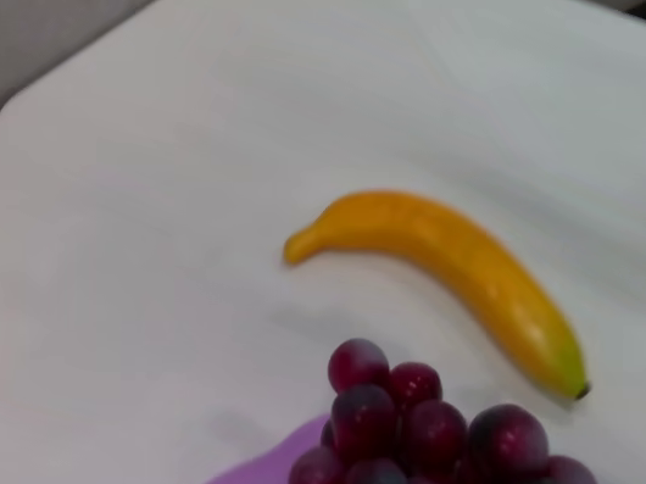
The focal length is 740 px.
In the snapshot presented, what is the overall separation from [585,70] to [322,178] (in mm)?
246

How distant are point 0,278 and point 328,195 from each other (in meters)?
0.215

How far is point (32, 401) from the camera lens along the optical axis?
409 mm

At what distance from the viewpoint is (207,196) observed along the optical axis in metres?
0.508

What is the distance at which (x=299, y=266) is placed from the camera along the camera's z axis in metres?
0.471

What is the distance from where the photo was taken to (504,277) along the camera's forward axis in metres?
0.424

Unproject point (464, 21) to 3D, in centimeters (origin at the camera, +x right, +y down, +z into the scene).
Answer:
(12.3, -19.2, 64.3)

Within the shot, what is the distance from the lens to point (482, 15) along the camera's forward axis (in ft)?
2.129

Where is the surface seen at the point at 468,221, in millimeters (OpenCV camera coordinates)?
(90, -13, 460)

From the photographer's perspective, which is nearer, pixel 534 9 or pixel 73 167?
pixel 73 167

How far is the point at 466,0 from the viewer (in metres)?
0.663

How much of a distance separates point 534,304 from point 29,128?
378 millimetres

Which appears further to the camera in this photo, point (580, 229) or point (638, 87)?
point (638, 87)

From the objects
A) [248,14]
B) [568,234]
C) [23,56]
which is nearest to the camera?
[568,234]

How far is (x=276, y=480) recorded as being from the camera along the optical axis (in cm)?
33.5

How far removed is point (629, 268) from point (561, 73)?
197 millimetres

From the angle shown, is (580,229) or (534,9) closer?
(580,229)

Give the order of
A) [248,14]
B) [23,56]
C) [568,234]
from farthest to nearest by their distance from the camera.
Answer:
[248,14]
[23,56]
[568,234]

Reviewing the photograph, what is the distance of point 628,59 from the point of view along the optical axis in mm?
612

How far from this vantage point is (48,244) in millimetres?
479

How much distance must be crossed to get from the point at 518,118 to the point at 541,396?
0.769ft

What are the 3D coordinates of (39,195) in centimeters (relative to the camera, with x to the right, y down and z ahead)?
(-19.2, -3.2, 50.6)

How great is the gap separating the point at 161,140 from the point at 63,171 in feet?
0.233
